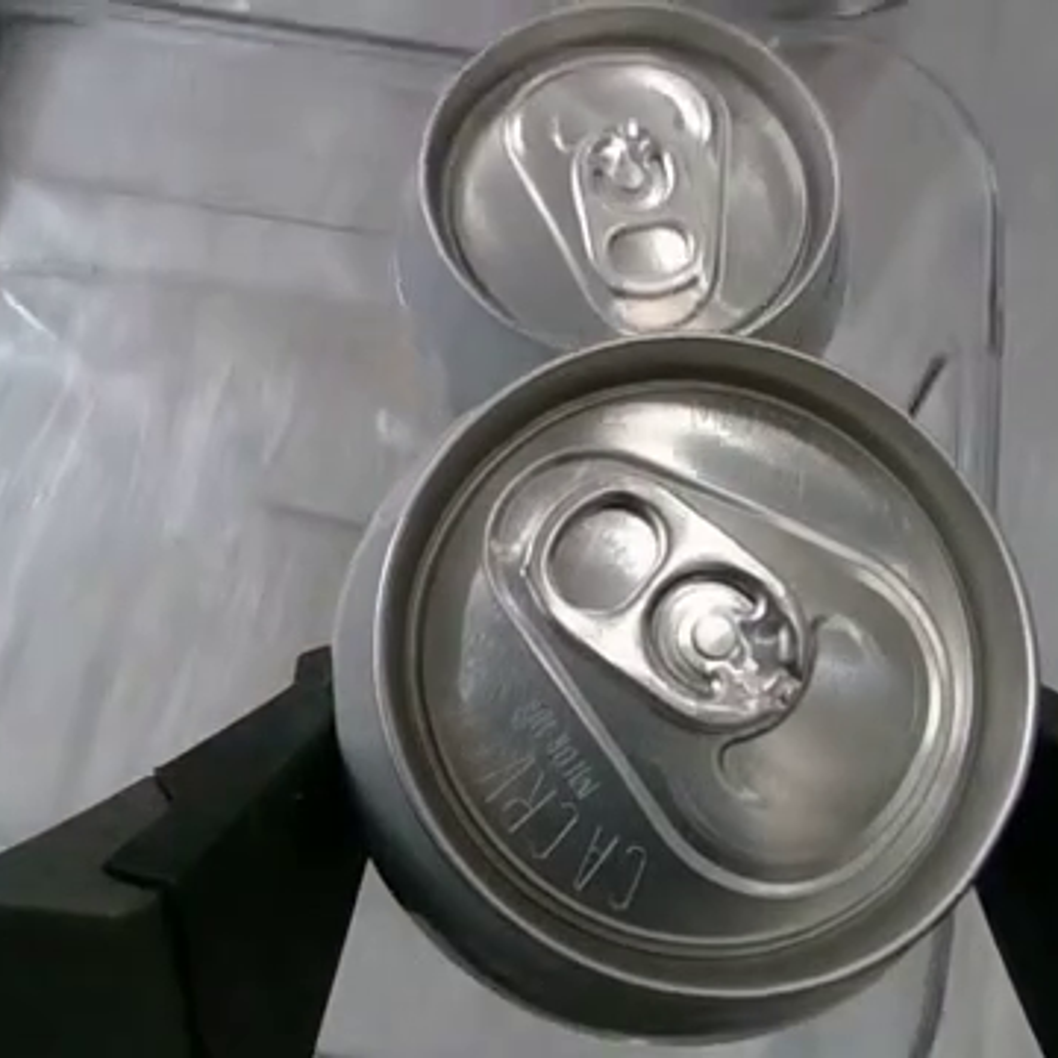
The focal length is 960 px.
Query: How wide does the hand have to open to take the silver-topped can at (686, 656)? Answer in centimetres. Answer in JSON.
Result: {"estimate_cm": 6.2}
